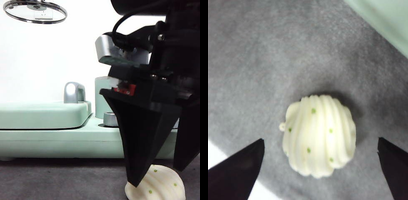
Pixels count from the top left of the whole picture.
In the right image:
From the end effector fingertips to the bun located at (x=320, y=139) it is 0.2 inches.
